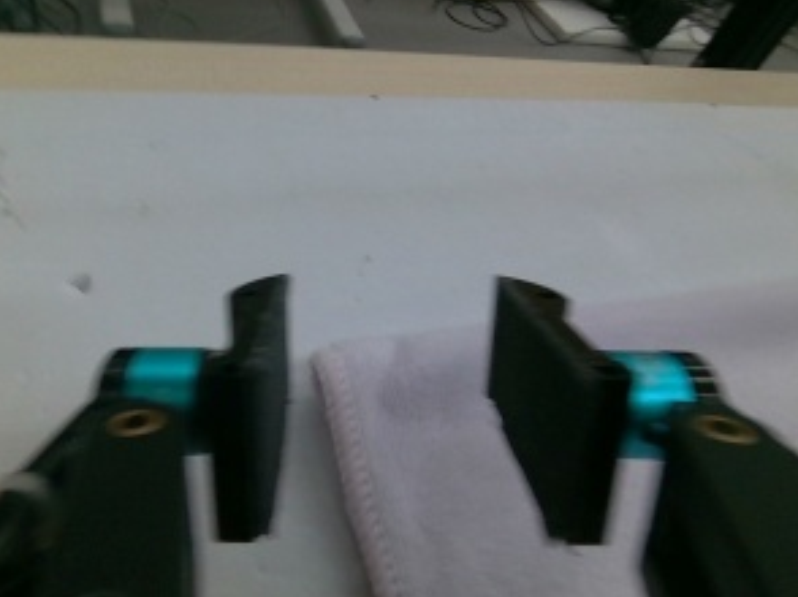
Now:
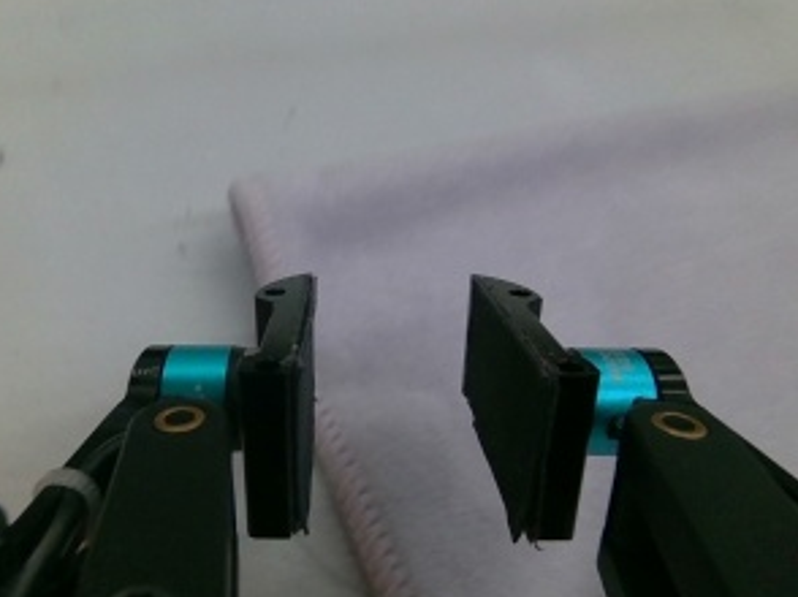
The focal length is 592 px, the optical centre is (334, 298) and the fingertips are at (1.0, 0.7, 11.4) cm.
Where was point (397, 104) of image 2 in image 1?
[465, 258]
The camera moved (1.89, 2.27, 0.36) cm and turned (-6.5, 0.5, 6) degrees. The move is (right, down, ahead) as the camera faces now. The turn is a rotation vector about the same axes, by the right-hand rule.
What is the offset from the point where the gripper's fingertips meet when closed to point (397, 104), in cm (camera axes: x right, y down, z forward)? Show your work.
Same point in image 1: (465, 258)
Lens distortion: small
With the camera's turn undone = (465, 258) rotated by (6.5, -0.5, -6) degrees = (453, 176)
Shift in y = 176 - 104 = 72 px
Pixels from centre = 176 - 298 = -122 px
Depth = (focal length * move down - pixels from centre * move ahead) / shift = (592 * 2.27 - (-122) * 0.36) / 72 = (1343.84 - (-43.92)) / 72 = 1387.76 / 72 = 19.3 cm
Right of the camera = (x - centre x) * depth / focal length = (397 - 334) * 19.3 / 592 = 2.1 cm
Down from the camera = (y - centre y) * depth / focal length = (104 - 298) * 19.3 / 592 = -6.3 cm
From the fingertips = (right, down, depth) - fingertips = (2.1, -6.3, 19.3) - (1.0, 0.7, 11.4) = (1.1, -7.0, 7.9) cm
Between the fingers? no
